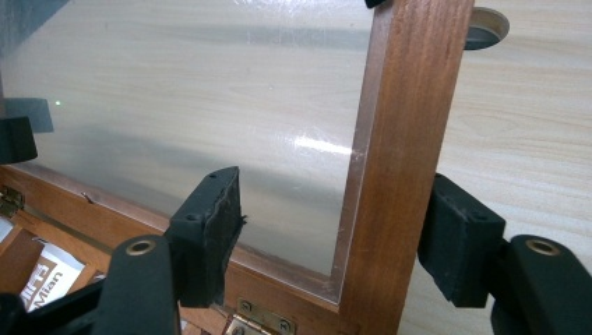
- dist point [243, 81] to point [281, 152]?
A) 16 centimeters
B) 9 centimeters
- B) 9 centimeters
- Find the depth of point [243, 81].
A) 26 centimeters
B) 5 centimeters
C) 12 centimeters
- A) 26 centimeters
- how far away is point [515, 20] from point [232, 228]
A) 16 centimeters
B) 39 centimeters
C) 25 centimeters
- C) 25 centimeters
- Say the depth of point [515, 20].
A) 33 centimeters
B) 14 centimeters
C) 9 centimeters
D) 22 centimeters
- D) 22 centimeters
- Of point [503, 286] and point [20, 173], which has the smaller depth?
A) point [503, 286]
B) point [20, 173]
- A) point [503, 286]
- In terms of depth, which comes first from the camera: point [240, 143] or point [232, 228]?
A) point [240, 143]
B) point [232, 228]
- B) point [232, 228]
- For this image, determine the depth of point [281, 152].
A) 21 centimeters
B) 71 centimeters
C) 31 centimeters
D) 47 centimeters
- A) 21 centimeters
